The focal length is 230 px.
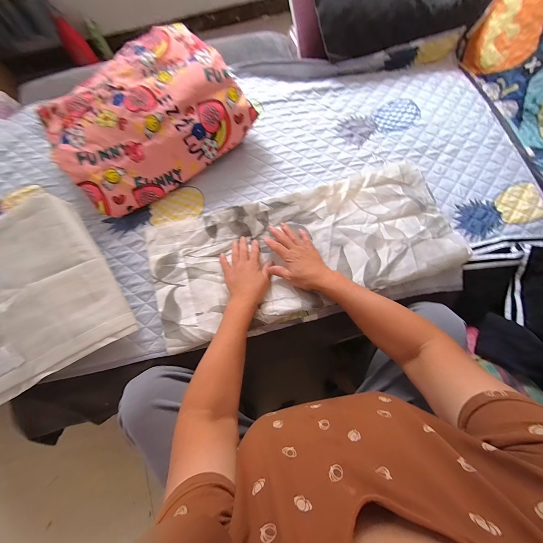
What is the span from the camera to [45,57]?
4.031ft

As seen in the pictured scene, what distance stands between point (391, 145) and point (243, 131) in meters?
0.413

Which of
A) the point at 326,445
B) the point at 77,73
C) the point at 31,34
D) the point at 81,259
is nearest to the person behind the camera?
the point at 326,445

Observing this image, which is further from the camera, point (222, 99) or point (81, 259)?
point (222, 99)

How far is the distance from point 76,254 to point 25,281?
0.100m

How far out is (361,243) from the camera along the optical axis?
0.533m

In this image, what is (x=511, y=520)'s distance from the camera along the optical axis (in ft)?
0.515

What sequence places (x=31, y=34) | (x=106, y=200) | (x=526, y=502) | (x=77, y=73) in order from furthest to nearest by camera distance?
(x=31, y=34) → (x=77, y=73) → (x=106, y=200) → (x=526, y=502)

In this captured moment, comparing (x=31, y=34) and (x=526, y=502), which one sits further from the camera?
(x=31, y=34)

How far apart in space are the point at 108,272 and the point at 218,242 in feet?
0.773

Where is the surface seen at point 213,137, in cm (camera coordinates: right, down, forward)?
(-14.1, -32.8, 56.5)

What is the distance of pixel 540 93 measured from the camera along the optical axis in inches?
24.03

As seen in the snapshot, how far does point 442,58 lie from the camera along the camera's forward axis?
766 mm

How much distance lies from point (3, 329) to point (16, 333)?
2.6 cm

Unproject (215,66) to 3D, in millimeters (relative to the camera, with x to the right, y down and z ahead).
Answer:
(-134, -488, 548)

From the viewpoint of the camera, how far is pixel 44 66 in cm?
124.7

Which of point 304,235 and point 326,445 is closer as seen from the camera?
point 326,445

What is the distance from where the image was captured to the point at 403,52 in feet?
2.387

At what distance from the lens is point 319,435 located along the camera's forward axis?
29.2 centimetres

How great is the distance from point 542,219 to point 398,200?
330 mm

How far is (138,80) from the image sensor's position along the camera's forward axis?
0.535 m

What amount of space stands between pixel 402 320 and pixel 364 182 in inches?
14.34

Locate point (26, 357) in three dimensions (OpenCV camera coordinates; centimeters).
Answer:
(-45.3, 16.0, 42.7)
